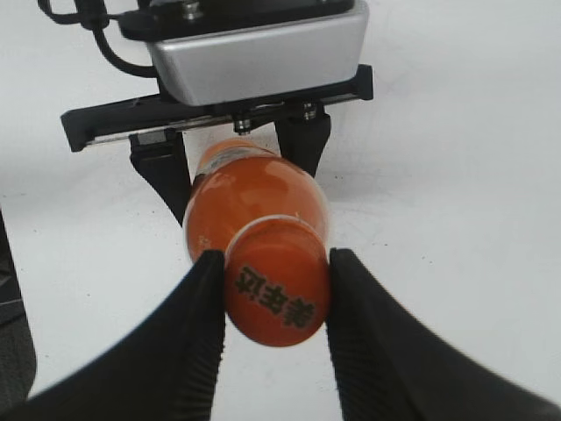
Of the two, the spot at [212, 372] and the spot at [276, 199], which one is farther back?
Answer:
The spot at [276, 199].
Where along the depth axis is the spot near [276, 294], counting from the camera?
Answer:
Approximately 10.7 cm.
Nearer to camera: the spot at [2, 45], or the spot at [465, 34]?
Answer:
The spot at [2, 45].
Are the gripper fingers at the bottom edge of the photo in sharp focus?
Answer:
No, the fingers at the bottom edge look blurry.
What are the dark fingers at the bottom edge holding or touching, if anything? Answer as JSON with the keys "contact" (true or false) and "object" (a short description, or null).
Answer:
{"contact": true, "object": "orange object with a rounded end"}
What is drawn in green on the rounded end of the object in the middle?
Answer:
The markings are black, not green.
Depth of the spot at [527, 317] from the viewer?
Answer:
Approximately 41.1 cm.
